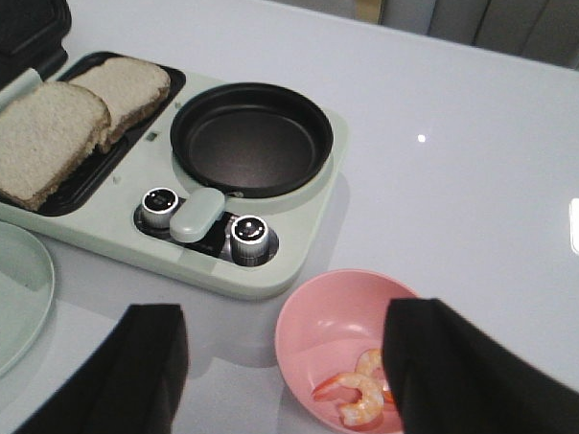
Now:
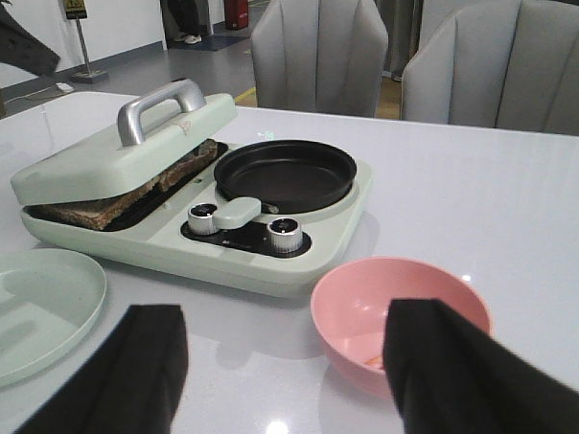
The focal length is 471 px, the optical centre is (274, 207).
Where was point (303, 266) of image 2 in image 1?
[268, 280]
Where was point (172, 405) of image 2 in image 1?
on the gripper
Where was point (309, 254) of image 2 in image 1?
[275, 263]
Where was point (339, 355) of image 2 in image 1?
[302, 405]
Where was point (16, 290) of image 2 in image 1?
out of view
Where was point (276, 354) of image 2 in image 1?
[237, 360]
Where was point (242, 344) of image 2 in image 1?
[202, 348]
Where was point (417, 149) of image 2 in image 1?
[397, 76]
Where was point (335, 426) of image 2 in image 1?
out of view
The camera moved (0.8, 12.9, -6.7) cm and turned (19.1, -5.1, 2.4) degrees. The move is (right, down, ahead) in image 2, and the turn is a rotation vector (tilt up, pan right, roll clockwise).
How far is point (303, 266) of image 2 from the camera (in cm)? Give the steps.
In image 1: (268, 280)
Lens distortion: small
With the camera's turn undone = (268, 280) rotated by (-19.1, 5.1, -2.4) degrees = (319, 456)
Disparity in y = 456 - 266 = 190 px
Pixels from centre = 456 - 207 = 249 px
Depth = (focal length * move down - pixels from centre * move ahead) / disparity = (471 * 12.9 - 249 * (-6.7)) / 190 = (6075.9 - (-1668.3)) / 190 = 7744.2 / 190 = 40.8 cm
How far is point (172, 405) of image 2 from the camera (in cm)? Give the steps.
In image 1: it moves with the camera, so can't triangulate
Depth by eye ≈ 9.6 cm
